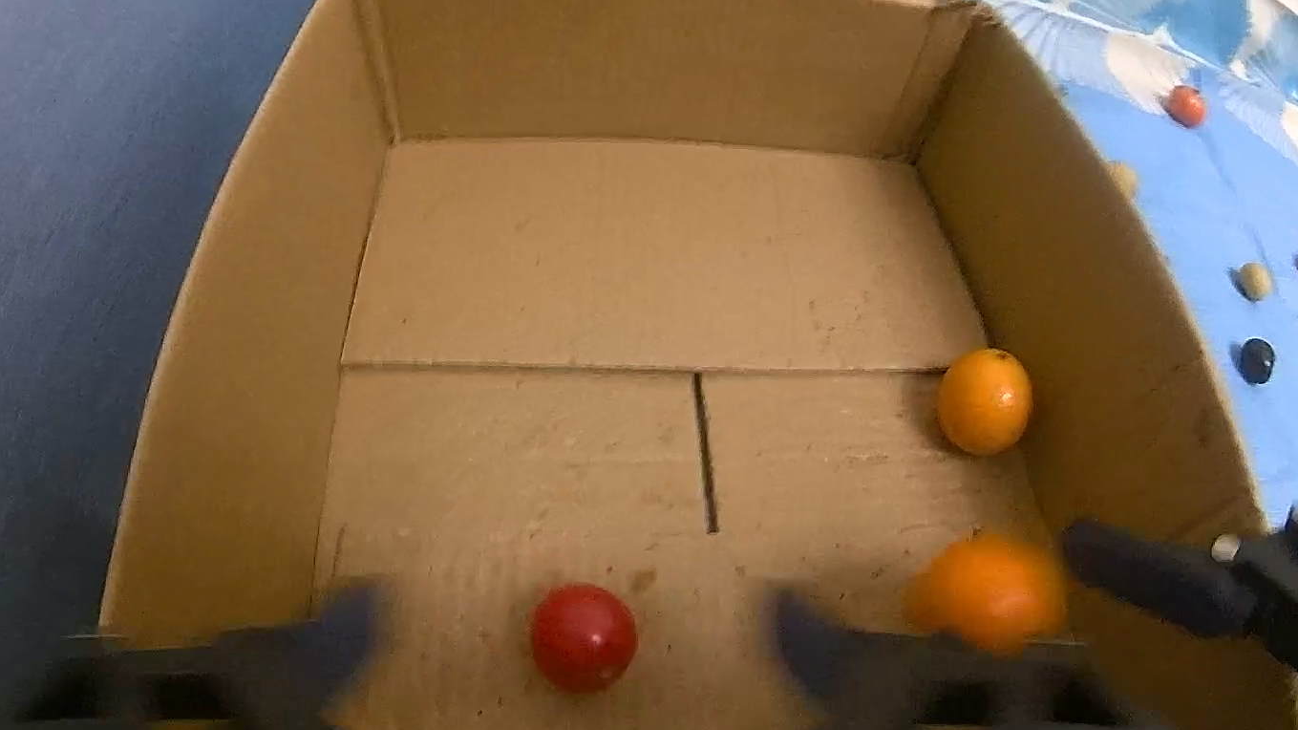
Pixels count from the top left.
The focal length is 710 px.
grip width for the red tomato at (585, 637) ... 31 mm
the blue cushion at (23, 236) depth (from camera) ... 168 mm
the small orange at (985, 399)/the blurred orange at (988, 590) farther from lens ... The small orange
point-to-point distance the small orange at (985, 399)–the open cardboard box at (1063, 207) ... 81 mm
